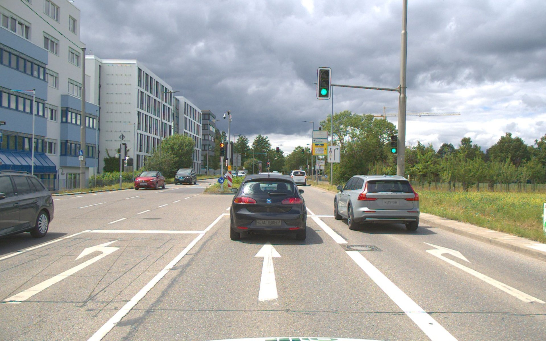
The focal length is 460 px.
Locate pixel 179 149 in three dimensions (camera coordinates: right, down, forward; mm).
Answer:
(-12816, -2236, 60183)

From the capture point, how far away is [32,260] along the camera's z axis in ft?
25.9

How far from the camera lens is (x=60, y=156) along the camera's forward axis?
176 ft

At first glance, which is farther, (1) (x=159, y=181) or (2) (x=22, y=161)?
(2) (x=22, y=161)

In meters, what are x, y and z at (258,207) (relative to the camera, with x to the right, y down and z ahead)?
(-0.40, 0.80, 9.74)

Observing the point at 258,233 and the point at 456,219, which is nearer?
the point at 258,233

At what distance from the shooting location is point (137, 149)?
78.1 metres

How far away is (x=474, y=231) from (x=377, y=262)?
15.3 ft

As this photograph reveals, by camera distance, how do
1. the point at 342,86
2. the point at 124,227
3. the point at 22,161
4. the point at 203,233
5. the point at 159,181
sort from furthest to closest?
the point at 22,161
the point at 159,181
the point at 342,86
the point at 124,227
the point at 203,233

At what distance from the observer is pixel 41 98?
157ft

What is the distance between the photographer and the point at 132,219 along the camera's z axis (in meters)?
14.5

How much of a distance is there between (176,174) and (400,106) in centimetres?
4326

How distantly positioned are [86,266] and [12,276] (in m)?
1.06

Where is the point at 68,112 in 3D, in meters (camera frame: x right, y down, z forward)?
(-24.64, -6.24, 54.05)

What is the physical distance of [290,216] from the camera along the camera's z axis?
9606 millimetres

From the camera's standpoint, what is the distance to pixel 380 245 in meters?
9.83

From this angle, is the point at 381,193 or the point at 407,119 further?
the point at 407,119

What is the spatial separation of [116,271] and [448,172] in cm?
5379

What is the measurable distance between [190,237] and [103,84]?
240 feet

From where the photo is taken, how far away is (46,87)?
160 ft

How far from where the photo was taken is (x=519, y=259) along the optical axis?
8.23 m

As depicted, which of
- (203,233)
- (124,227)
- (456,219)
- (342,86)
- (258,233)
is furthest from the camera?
(342,86)

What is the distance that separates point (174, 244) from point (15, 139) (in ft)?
136
